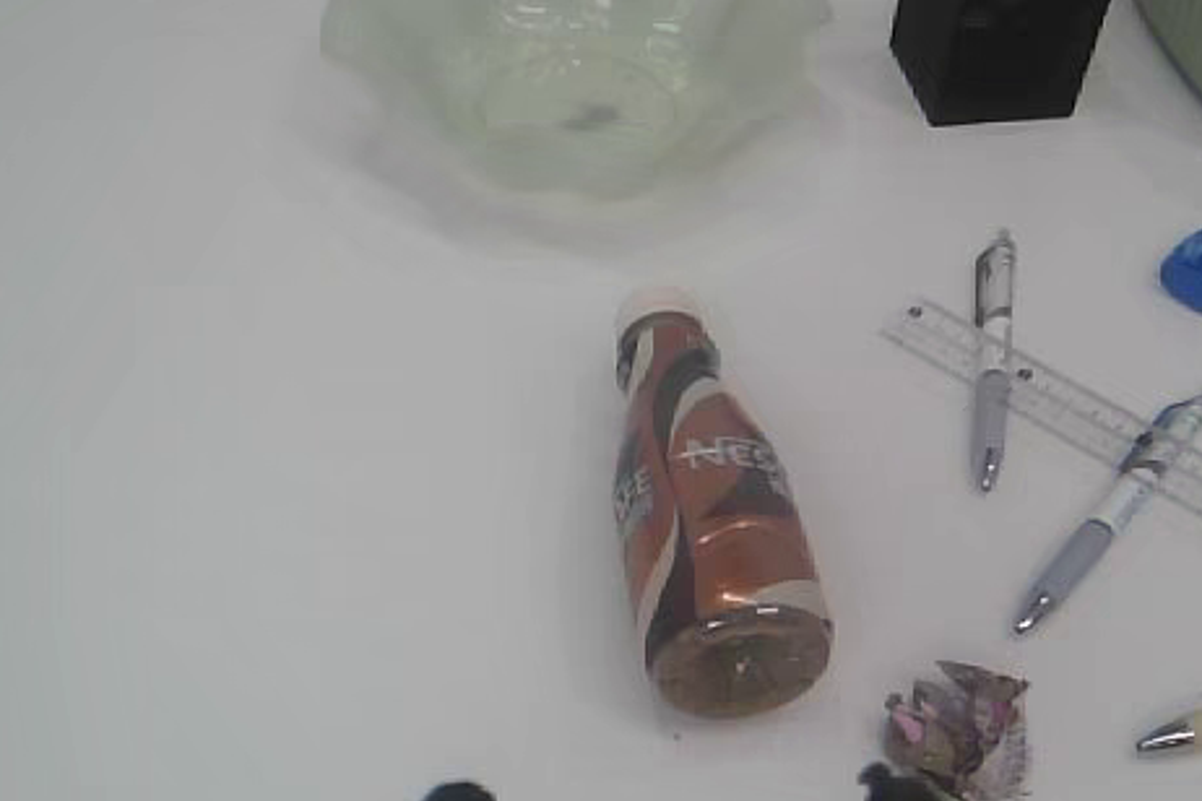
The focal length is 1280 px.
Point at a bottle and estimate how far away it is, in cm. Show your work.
Position in the image: (719, 565)
Edge pixels: (619, 524), (784, 477)
Apparent size = sqrt((784 - 619)^2 + (524 - 477)^2) = 172 px
Real size: about 5.3 cm
Distance = focal length * real size / apparent size = 1280 * 5.3 / 172 = 39.4 cm
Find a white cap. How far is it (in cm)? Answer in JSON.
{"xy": [643, 302], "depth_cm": 46.3}
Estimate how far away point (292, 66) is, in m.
0.609
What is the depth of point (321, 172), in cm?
56.0
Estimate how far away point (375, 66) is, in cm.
53.5
